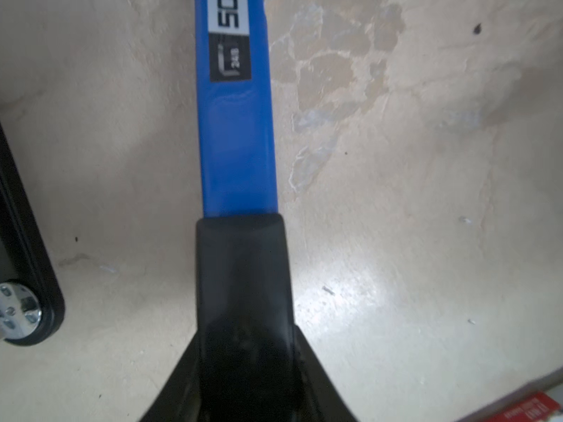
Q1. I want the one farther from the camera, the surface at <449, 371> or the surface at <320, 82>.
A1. surface at <449, 371>

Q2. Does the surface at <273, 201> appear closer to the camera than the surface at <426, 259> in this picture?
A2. Yes.

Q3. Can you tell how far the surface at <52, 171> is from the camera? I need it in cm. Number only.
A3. 10.5

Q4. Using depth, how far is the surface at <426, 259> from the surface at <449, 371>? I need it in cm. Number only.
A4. 6.3

